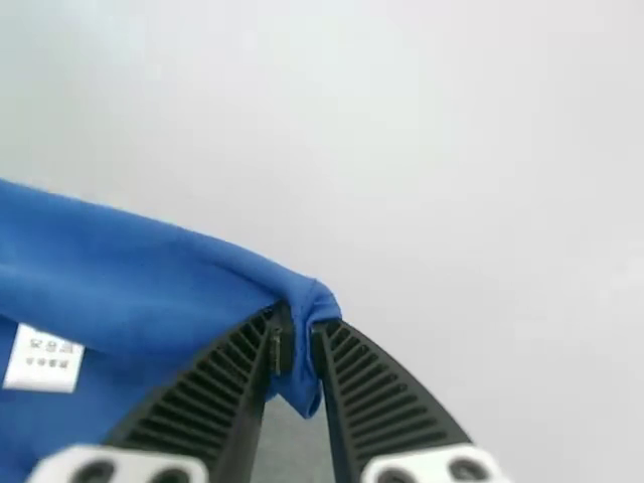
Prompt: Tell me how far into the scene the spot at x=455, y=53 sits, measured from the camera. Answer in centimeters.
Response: 37.1 cm

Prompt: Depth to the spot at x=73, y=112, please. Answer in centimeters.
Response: 35.1 cm

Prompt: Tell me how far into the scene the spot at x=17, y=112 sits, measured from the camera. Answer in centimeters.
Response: 34.4 cm

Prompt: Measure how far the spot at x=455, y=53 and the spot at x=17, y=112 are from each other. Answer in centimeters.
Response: 34.4 cm

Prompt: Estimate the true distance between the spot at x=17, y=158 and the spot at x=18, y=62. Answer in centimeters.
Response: 7.2 cm

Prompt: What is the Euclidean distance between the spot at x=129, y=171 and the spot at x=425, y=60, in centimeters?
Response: 25.5 cm

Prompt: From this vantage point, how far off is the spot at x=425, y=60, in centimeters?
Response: 36.8 cm

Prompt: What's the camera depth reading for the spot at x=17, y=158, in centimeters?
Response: 35.6 cm

